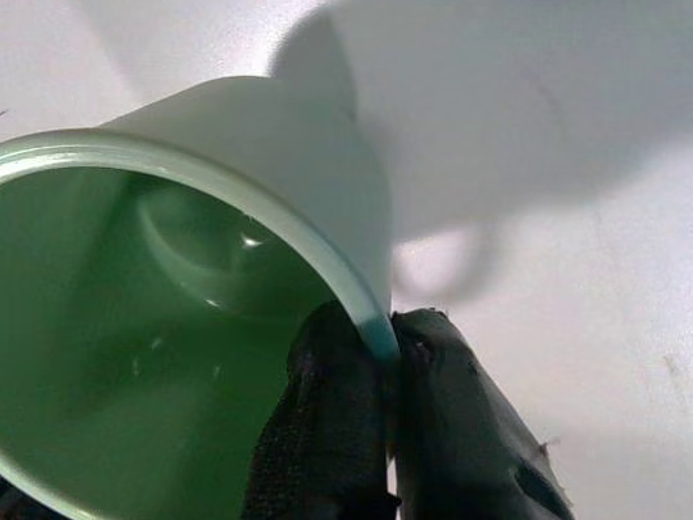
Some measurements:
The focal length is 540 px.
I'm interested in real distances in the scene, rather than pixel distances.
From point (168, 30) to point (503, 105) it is 111 millimetres.
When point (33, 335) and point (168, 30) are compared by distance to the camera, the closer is point (33, 335).
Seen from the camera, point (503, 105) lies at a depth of 154 millimetres.
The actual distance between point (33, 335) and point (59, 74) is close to 133 millimetres.
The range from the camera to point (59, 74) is 201 millimetres.
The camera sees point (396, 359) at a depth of 81 millimetres.
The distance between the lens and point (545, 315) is 186 millimetres.
